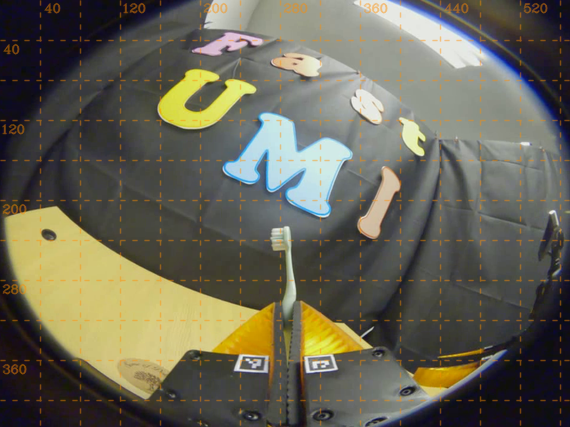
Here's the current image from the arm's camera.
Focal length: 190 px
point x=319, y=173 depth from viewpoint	75 centimeters
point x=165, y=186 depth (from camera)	56 centimeters
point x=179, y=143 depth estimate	57 centimeters
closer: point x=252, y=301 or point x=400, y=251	Point x=252, y=301
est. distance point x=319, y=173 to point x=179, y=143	56 centimeters
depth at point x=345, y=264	78 centimeters
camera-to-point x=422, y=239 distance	73 centimeters
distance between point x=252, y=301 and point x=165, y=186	58 centimeters
